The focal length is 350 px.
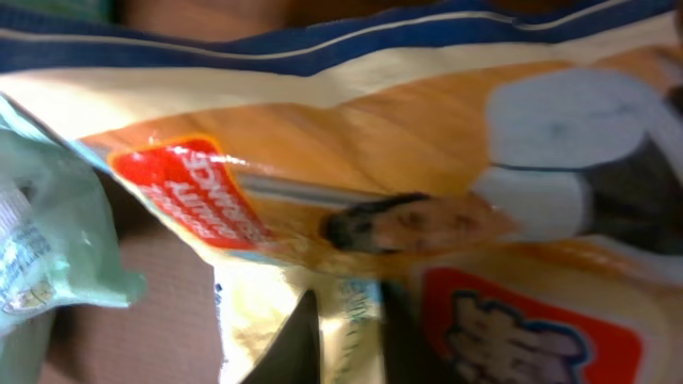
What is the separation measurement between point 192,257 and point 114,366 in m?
0.06

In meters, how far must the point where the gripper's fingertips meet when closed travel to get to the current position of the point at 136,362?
0.10

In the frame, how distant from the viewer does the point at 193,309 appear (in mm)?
128

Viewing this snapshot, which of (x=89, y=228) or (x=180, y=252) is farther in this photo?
(x=180, y=252)

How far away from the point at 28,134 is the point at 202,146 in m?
0.07

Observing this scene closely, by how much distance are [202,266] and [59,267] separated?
0.142ft

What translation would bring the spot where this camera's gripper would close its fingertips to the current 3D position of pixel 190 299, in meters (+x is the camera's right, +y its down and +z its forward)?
(-0.054, 0.005, 0.032)

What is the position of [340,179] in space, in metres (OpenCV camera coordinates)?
(0.001, -0.002, 0.069)

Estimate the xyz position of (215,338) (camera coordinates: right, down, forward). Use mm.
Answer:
(-46, 56, 129)

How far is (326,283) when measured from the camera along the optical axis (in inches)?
3.54

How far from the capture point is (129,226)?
0.12 metres

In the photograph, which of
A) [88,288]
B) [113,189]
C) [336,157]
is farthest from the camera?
[113,189]

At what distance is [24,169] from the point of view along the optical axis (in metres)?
0.09

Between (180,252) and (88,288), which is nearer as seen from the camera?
(88,288)

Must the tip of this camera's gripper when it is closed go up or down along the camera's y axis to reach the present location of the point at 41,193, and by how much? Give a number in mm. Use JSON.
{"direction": "up", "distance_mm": 34}

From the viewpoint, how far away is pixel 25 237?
8.5cm

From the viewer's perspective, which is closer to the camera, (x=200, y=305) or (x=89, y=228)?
(x=89, y=228)

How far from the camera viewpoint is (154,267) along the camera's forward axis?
12.6cm

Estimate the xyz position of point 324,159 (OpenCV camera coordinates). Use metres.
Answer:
(-0.003, -0.006, 0.068)

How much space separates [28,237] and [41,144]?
3.2cm

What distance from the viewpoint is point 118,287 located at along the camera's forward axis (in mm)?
94

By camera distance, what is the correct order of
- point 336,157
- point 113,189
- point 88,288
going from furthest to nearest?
point 113,189 > point 88,288 > point 336,157

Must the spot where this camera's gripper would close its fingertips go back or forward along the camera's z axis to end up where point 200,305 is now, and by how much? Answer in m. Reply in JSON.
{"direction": "forward", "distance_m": 0.032}

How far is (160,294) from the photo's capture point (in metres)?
0.13

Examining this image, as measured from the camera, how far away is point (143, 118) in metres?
0.07

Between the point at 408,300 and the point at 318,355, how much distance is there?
0.083 feet

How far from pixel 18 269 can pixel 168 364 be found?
0.07 meters
